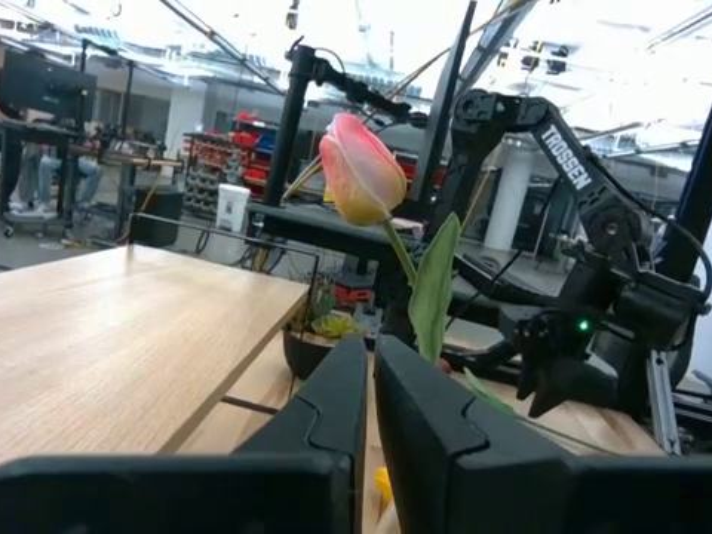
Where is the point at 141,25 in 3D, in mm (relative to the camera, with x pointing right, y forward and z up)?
(-1839, 4004, 2068)

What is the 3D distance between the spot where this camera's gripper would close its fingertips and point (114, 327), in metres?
0.22

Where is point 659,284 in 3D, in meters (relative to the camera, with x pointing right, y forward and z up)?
(0.326, 0.534, -0.019)

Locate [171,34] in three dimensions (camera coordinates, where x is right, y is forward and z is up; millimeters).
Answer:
(-1585, 4023, 1991)

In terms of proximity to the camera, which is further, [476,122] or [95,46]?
[95,46]

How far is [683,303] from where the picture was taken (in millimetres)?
526

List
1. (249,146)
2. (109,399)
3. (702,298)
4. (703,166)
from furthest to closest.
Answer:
(249,146) → (703,166) → (702,298) → (109,399)

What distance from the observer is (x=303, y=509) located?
3.5 cm

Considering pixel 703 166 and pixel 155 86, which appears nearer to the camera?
pixel 703 166

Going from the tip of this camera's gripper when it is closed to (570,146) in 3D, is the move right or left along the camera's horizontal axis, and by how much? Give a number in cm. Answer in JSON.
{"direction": "right", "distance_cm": 26.3}

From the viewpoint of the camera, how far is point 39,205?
3663 mm

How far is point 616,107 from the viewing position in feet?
12.98

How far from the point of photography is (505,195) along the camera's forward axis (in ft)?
11.95

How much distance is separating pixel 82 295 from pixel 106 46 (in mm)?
4643

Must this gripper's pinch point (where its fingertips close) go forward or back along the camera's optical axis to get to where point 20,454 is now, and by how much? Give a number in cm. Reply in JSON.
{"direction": "forward", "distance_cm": 4.8}

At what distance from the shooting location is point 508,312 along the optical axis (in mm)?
606

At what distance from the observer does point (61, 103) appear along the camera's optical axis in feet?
10.97

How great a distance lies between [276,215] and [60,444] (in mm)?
1013

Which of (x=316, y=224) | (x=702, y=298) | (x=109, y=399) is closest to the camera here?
(x=109, y=399)

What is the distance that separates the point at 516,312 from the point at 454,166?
0.23 metres

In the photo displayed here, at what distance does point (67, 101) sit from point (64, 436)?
396.6 centimetres

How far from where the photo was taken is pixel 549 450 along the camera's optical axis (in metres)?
0.06

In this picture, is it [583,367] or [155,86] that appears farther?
[155,86]

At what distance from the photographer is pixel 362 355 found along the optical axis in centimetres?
9.2

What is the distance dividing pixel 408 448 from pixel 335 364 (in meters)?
0.02

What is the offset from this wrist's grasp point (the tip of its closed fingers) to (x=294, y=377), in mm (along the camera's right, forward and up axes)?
(-82, 496, -120)

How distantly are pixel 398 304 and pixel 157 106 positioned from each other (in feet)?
13.38
